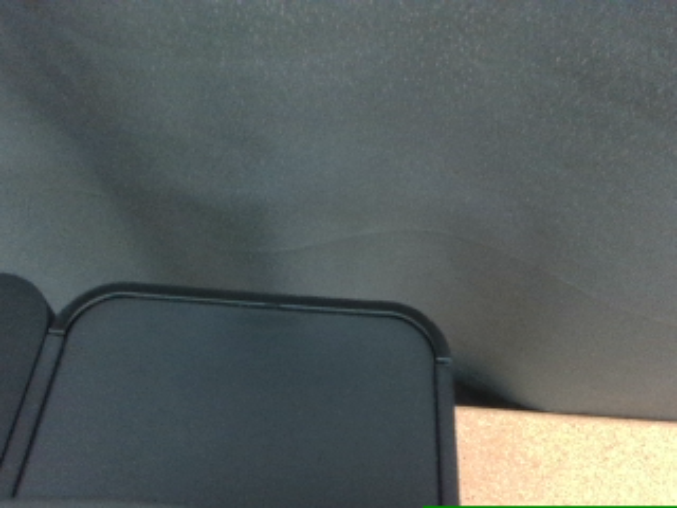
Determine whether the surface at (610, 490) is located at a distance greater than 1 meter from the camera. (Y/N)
N
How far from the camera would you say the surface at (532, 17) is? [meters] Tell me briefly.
In camera coordinates, the surface at (532, 17) has a depth of 0.229 meters.
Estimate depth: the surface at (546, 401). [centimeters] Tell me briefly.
From the viewpoint of this photo, the surface at (546, 401) is 49.8 centimeters away.
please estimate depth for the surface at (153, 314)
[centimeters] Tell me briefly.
The camera is separated from the surface at (153, 314) by 19.6 centimeters.
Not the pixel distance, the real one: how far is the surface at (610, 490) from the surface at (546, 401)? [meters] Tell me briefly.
The surface at (546, 401) lies at a distance from the surface at (610, 490) of about 0.076 meters.
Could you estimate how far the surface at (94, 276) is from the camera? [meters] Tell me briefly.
Looking through the camera, the surface at (94, 276) is about 0.424 meters away.
